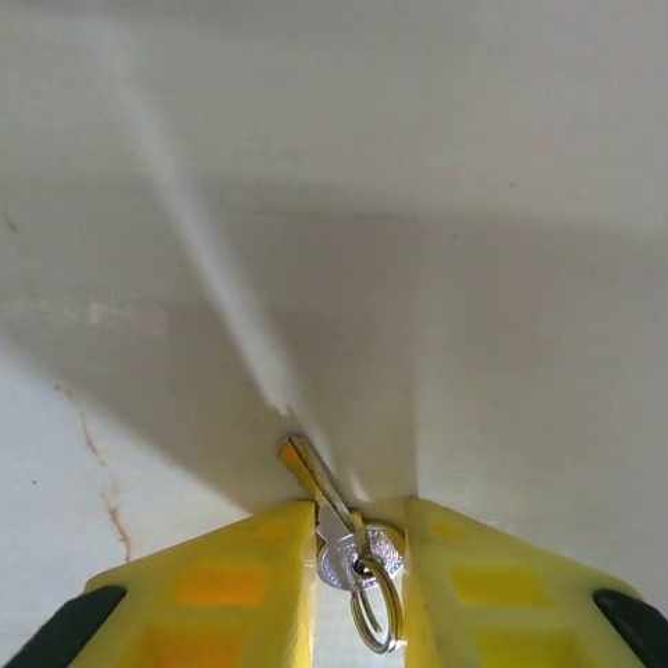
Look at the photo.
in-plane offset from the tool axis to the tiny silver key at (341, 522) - 0.3 cm to the left, 0.4 cm up
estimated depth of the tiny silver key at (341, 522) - 9.1 cm
